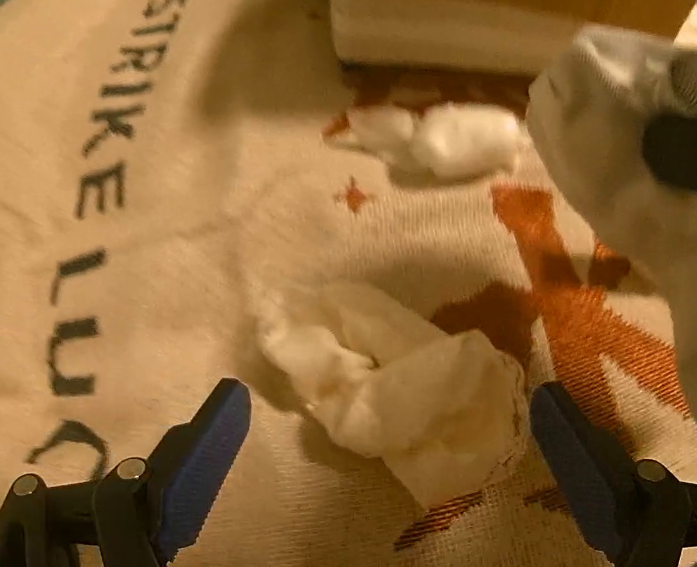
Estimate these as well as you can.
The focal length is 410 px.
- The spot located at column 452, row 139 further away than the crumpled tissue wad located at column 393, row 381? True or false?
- True
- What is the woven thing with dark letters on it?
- A cream-coloured fabric or blanket
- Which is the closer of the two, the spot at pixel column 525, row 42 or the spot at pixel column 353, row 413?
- It looks like the spot at pixel column 353, row 413 is nearer.
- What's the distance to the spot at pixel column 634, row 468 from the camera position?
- The camera is 6.5 centimeters from the spot at pixel column 634, row 468.
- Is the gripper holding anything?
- No, its jaws are open and nothing is gripped between them.
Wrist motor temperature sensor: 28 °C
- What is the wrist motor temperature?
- The wrist motor temperature is 28 °C.
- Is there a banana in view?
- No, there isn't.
